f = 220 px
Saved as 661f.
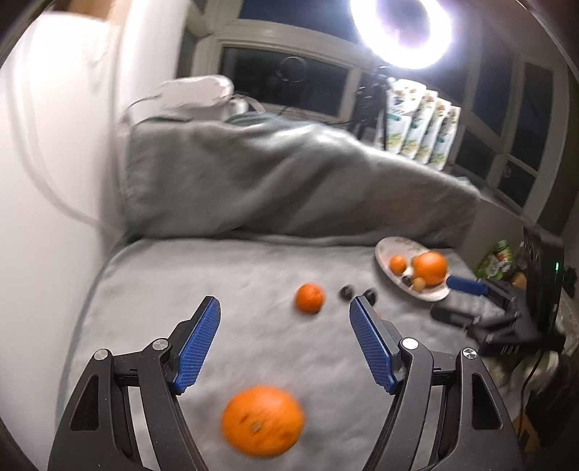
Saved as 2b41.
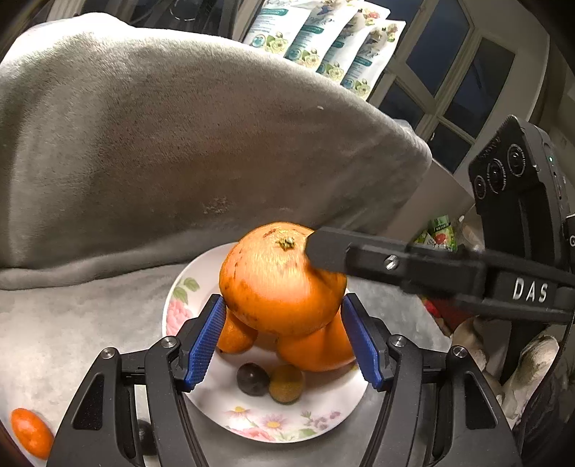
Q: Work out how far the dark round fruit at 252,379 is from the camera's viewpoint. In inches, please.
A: 5.0 inches.
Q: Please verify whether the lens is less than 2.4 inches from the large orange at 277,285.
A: No.
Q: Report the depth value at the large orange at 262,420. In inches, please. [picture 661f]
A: 5.3 inches.
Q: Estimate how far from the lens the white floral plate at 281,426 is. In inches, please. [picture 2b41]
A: 4.2 inches.
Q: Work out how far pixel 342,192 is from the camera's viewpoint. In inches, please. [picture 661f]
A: 14.6 inches.
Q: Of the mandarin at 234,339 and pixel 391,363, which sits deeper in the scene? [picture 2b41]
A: The mandarin at 234,339.
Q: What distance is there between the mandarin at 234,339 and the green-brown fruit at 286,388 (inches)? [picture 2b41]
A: 2.1 inches.
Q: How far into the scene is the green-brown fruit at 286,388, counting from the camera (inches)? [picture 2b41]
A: 5.1 inches.
